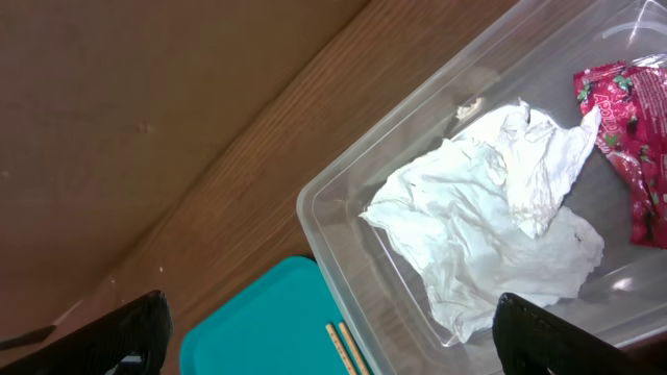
Question: Please estimate the fingertips' distance from the red wrapper @ (619,88). (in cm) Digits only.
Answer: 28.4

